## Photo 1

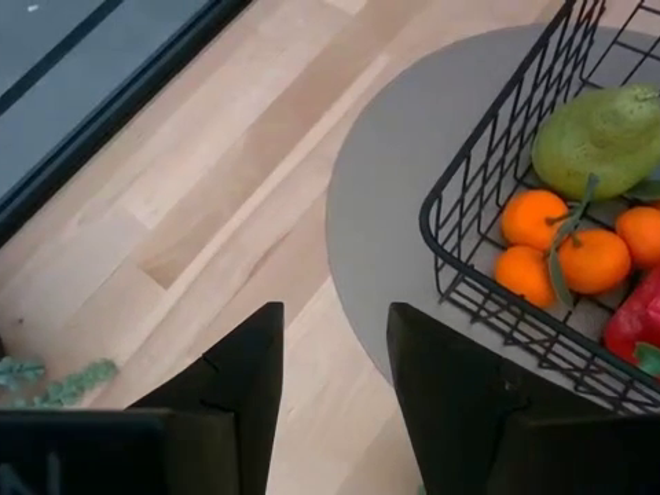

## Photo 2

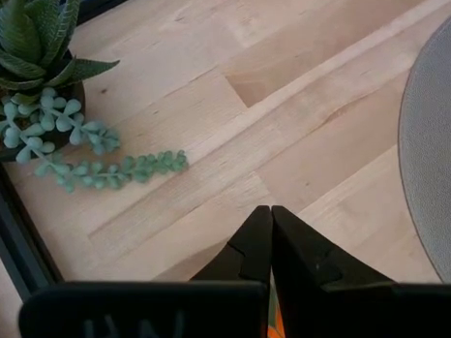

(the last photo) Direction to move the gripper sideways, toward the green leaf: left.
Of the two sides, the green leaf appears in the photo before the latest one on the right.
